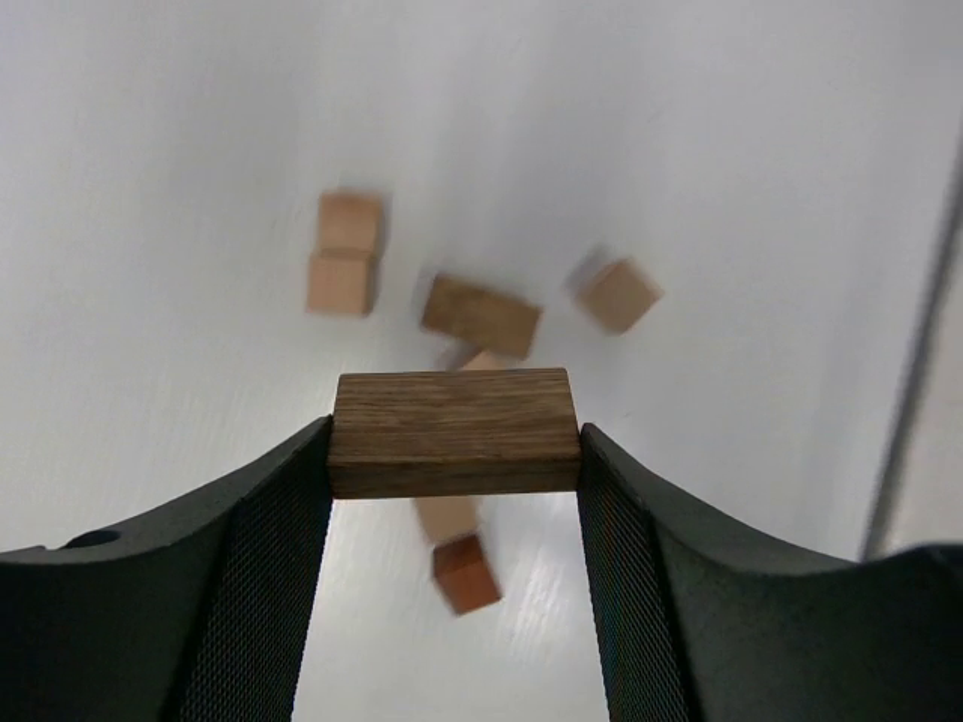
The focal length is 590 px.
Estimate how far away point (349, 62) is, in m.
0.33
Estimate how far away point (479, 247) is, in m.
0.34
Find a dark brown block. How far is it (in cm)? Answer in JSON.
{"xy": [455, 433], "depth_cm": 14.1}
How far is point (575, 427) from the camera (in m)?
0.14
